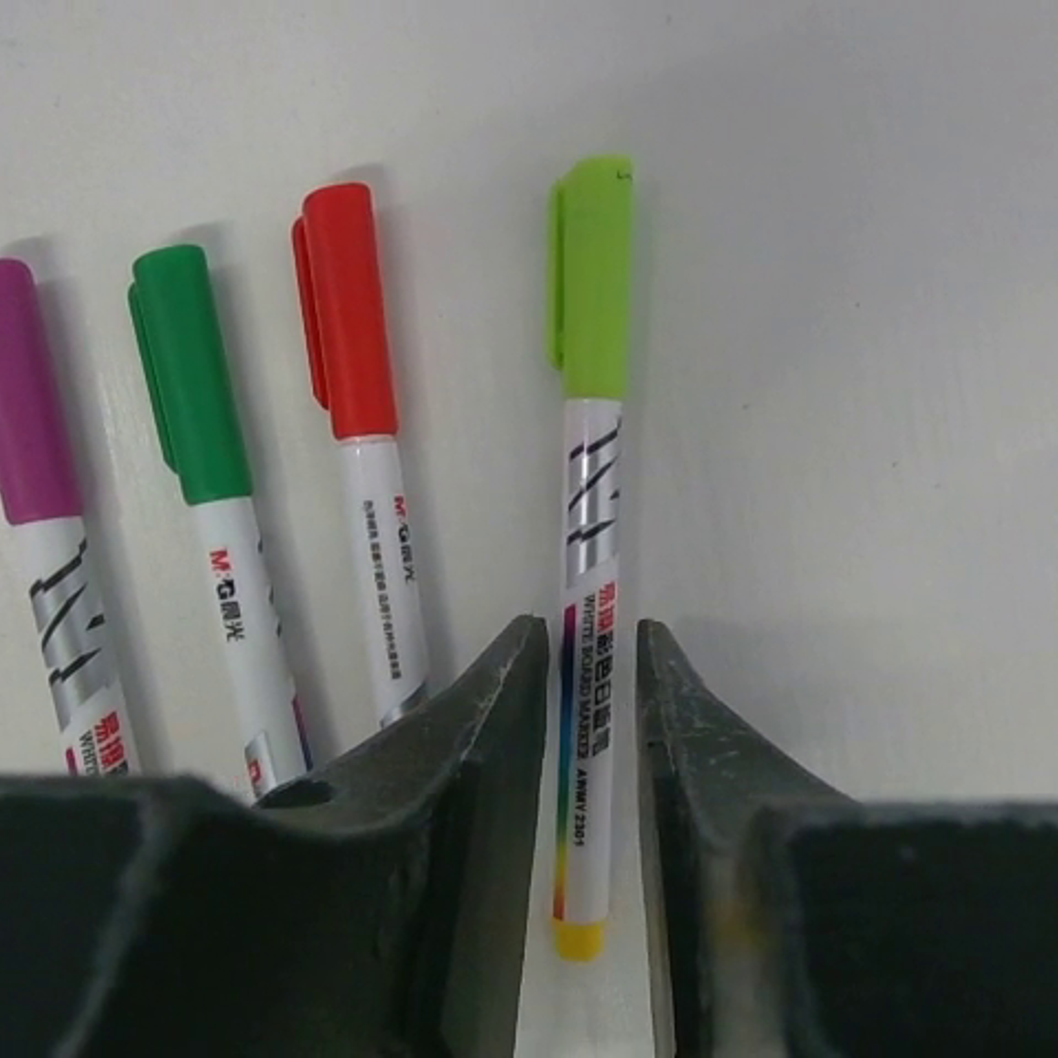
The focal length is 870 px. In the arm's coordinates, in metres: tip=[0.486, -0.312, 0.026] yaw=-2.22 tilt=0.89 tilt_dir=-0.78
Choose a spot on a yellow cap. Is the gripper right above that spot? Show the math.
Yellow cap: at (578, 937)
Going straight down, the gripper lands at: (627, 637)
Gap right in the picture ≈ -0.009 m
Gap up in the picture ≈ -0.054 m
Picture right, in the arm's axes = (cos(yaw), sin(yaw)) = (cos(-2.22), sin(-2.22)) = (-0.605, -0.797)
Picture up, in the arm's axes = (-sin(yaw), cos(yaw)) = (0.797, -0.605)
Move = gap right × picture right + gap up × picture up = -0.009 × (-0.605, -0.797) + (-0.054) × (0.797, -0.605) = (-0.038, 0.040) m
Target = tip + move = (0.486, -0.312) + (-0.038, 0.040) = (0.448, -0.272) m
Distance to move = √((-0.038)² + 0.040²) = 0.055 m
Lined up (within 0.02 m)? 0.055 ≥ 0.02, so no
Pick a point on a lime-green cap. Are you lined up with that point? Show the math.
Lime-green cap: at (594, 199)
Going straight down, the gripper lands at: (627, 637)
Gap right in the picture ≈ -0.008 m
Gap up in the picture ≈ 0.077 m
Picture right, in the arm's axes = (cos(yaw), sin(yaw)) = (cos(-2.22), sin(-2.22)) = (-0.605, -0.797)
Picture up, in the arm's axes = (-sin(yaw), cos(yaw)) = (0.797, -0.605)
Move = gap right × picture right + gap up × picture up = -0.008 × (-0.605, -0.797) + 0.077 × (0.797, -0.605) = (0.066, -0.040) m
Target = tip + move = (0.486, -0.312) + (0.066, -0.040) = (0.552, -0.352) m
Distance to move = √(0.066² + (-0.040)²) = 0.077 m
Lined up (within 0.02 m)? 0.077 ≥ 0.02, so no
